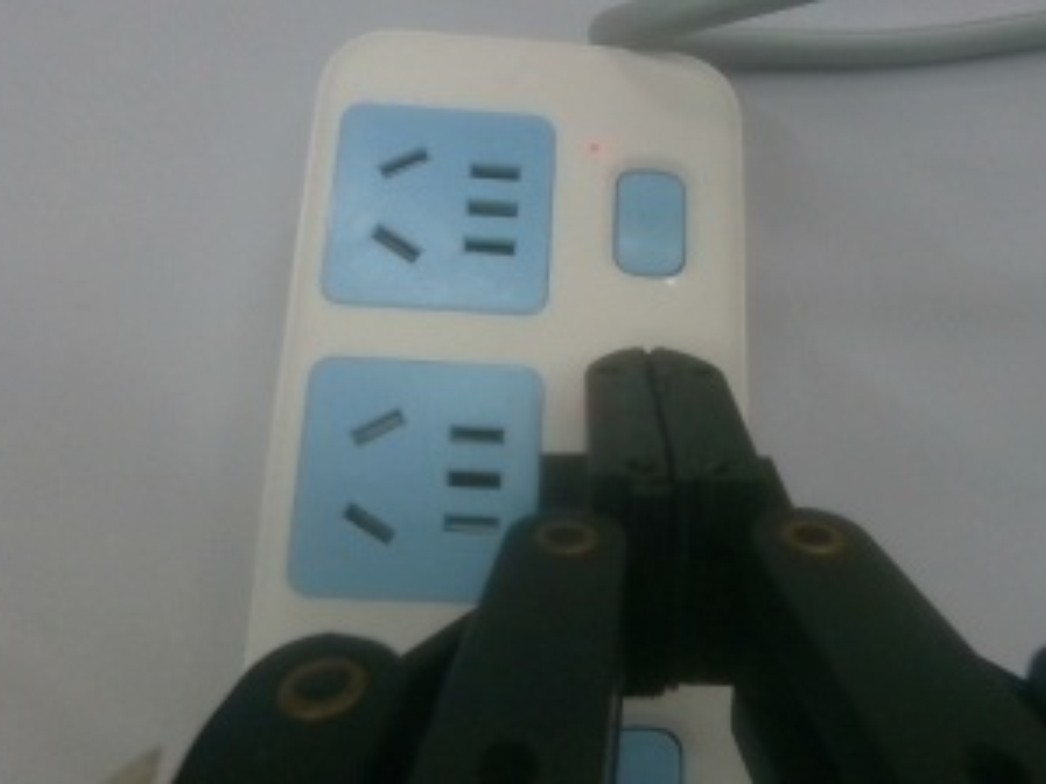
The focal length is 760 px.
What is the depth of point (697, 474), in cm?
7.7
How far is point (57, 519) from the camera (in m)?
0.13
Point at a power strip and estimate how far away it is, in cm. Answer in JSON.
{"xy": [523, 232], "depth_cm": 11.9}
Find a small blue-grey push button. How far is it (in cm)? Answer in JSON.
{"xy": [648, 243], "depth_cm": 12.1}
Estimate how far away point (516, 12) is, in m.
0.16
